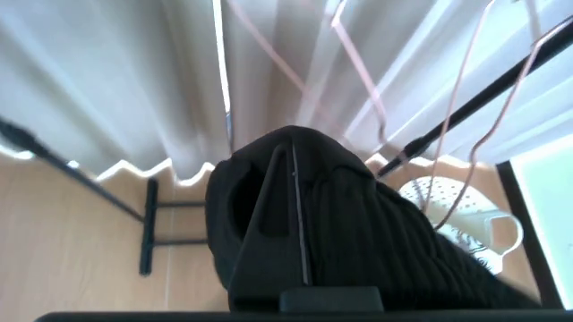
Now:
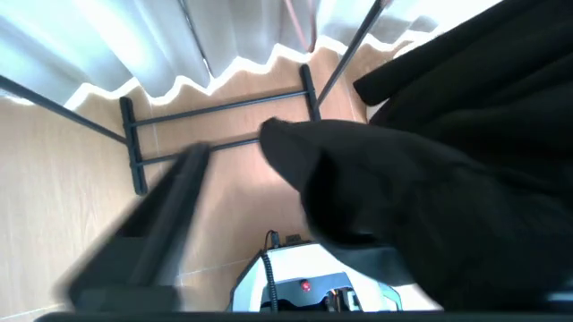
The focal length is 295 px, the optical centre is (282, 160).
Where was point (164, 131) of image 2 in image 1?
[180, 216]
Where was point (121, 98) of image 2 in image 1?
[150, 179]
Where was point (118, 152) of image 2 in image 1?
[133, 231]
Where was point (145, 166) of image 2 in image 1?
[154, 248]
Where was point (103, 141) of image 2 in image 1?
[122, 216]
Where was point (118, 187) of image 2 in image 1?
[123, 266]
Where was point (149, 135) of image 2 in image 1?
[166, 218]
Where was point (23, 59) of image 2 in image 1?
[83, 141]
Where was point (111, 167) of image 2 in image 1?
[123, 242]
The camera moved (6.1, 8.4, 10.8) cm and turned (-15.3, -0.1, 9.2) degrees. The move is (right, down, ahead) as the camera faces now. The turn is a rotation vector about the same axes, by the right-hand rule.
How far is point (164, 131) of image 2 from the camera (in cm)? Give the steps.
Match in image 1: (180, 216)
Lens distortion: small
Corrected for the turn = (180, 216) rotated by (15.3, 0.1, -9.2) degrees = (187, 152)
Parallax in x = 187 - 164 = 23 px
Pixels from centre = 187 - 282 = -95 px
Depth = (focal length * move right - pixels from centre * move ahead) / parallax = (295 * 6.1 - (-95) * 10.8) / 23 = (1799.5 - (-1026)) / 23 = 2825.5 / 23 = 122.8 cm
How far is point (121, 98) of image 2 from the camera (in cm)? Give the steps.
Match in image 1: (150, 179)
Lens distortion: small
Corrected for the turn = (150, 179) rotated by (15.3, 0.1, -9.2) degrees = (148, 121)
Parallax in x = 148 - 121 = 27 px
Pixels from centre = 148 - 282 = -134 px
Depth = (focal length * move right - pixels from centre * move ahead) / parallax = (295 * 6.1 - (-134) * 10.8) / 27 = (1799.5 - (-1447.2)) / 27 = 3246.7 / 27 = 120.2 cm
